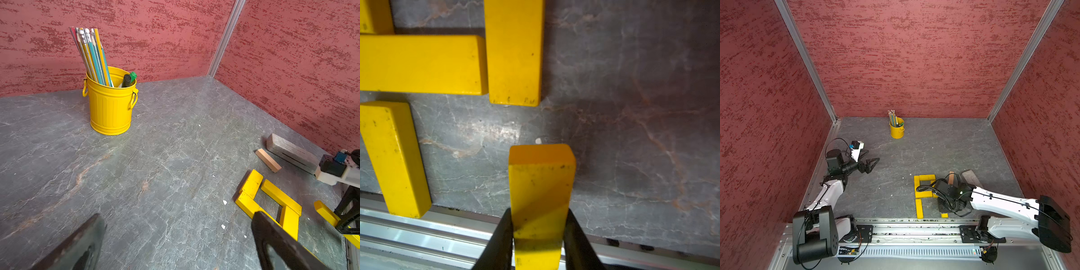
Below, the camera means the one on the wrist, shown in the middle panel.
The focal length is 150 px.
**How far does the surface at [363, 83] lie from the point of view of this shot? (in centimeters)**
Approximately 9.1 cm.

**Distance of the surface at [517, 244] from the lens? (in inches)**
Approximately 3.6 in.

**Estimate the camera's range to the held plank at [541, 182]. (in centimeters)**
Approximately 7.4 cm.

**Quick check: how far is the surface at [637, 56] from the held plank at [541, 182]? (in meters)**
Approximately 0.087 m.

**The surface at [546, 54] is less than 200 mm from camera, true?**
Yes.

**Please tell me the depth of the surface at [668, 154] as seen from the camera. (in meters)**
Approximately 0.107 m.

